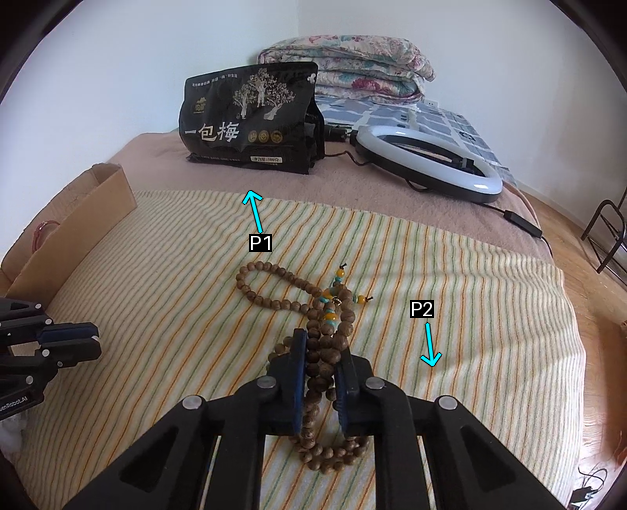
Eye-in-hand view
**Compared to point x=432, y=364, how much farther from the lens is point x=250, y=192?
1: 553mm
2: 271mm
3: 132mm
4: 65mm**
3

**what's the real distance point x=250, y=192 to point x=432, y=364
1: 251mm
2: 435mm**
1

